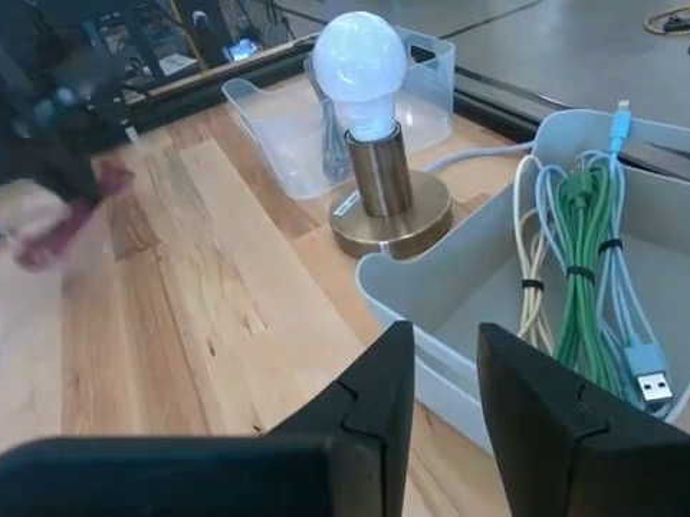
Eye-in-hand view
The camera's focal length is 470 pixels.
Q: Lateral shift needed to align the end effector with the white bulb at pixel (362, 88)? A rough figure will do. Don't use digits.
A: Left: three centimetres
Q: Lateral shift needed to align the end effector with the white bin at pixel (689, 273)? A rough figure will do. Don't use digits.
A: Right: sixteen centimetres
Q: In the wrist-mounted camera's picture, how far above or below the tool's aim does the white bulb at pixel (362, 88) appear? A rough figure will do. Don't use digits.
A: Up: five centimetres
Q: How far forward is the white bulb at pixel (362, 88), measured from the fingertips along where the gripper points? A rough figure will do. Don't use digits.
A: Twenty centimetres
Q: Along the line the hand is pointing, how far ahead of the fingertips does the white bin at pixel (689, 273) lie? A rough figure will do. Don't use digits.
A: Seventeen centimetres
